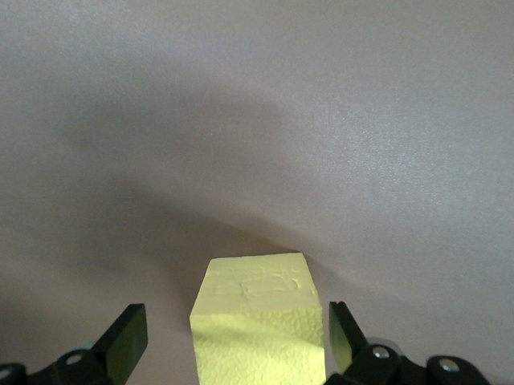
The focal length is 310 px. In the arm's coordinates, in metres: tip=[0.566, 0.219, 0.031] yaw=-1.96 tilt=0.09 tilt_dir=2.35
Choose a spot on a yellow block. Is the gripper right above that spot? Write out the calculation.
Yellow block: pixel (255, 318)
Going straight down, the gripper lands at: (238, 306)
Error right in the image ≈ 0.010 m
Error up in the image ≈ 0.010 m (as if seen from straight overhead; perspective puts the point's pixel below the landing spot)
Image right, in the arm's axes = (cos(yaw), sin(yaw)) = (cos(-1.96), sin(-1.96)) = (-0.379, -0.925)
Image up, in the arm's axes = (-sin(yaw), cos(yaw)) = (0.925, -0.379)
Move = error right · image right + error up · image up = 0.010 · (-0.379, -0.925) + 0.010 · (0.925, -0.379) = (0.005, -0.013) m
New position = tip + move = (0.566, 0.219) + (0.005, -0.013) = (0.571, 0.206) m
Distance to move = √(0.005² + (-0.013)²) = 0.014 m
Lined up (within 0.02 m)? 0.014 < 0.02, so yes
